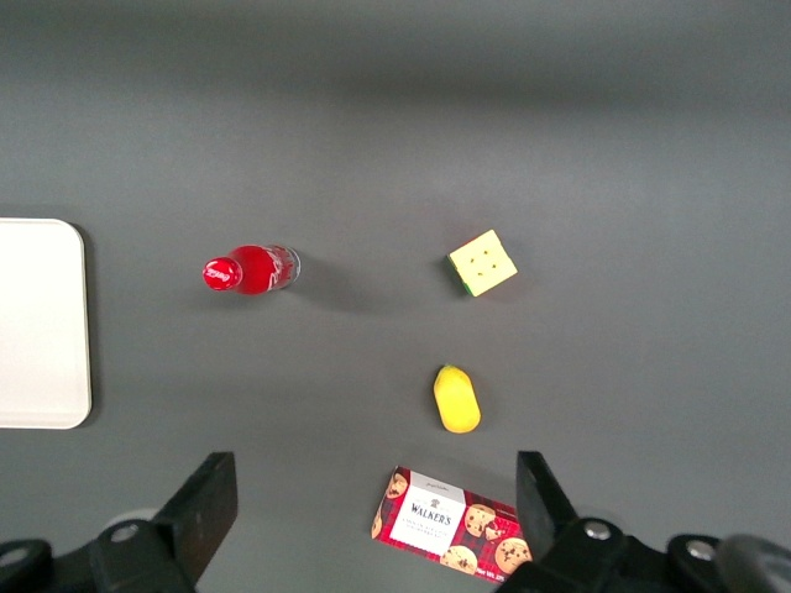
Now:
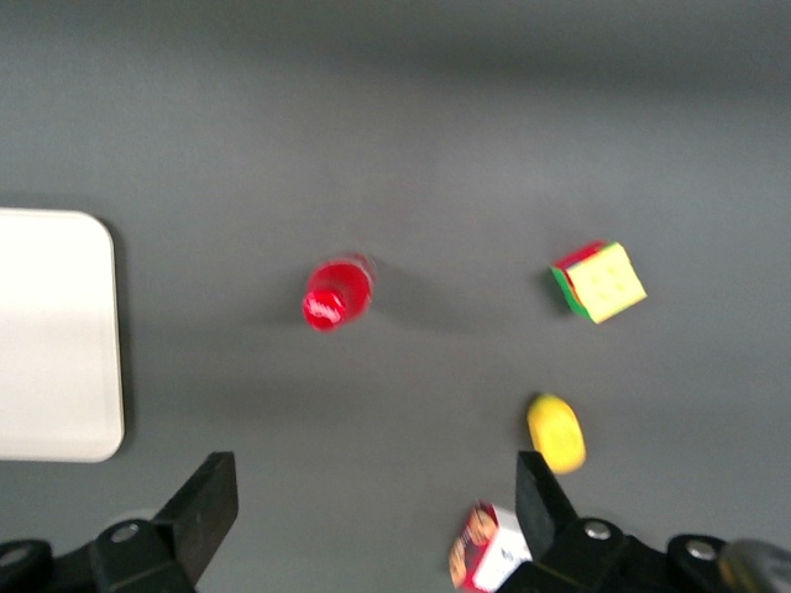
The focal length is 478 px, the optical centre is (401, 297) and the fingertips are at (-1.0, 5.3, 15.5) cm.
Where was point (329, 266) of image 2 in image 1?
[259, 257]
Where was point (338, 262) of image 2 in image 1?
[266, 254]
